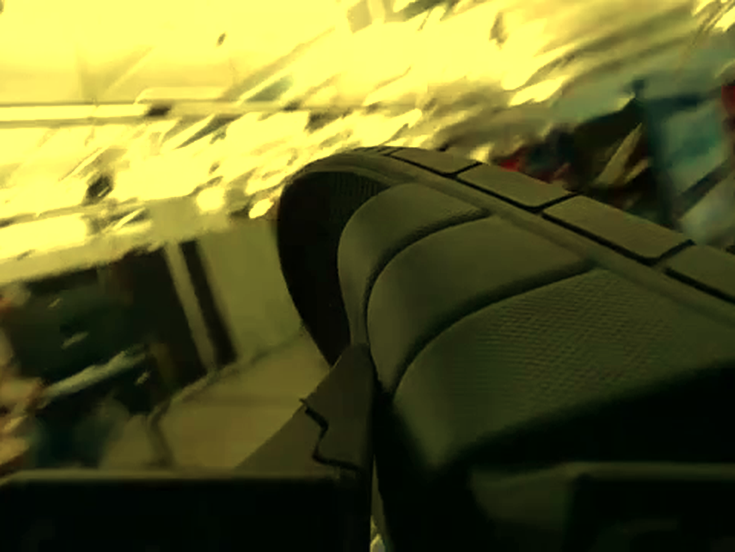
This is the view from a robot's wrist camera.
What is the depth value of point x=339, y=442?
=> 2.5in.
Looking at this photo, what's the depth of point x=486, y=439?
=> 2.6in.
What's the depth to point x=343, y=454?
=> 2.4in.
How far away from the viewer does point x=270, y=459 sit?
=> 2.3in.
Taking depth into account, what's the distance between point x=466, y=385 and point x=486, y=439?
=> 0.4in.
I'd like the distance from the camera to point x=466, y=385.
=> 2.9in.
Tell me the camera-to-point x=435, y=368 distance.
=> 3.1in.
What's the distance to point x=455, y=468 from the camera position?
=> 2.4in.
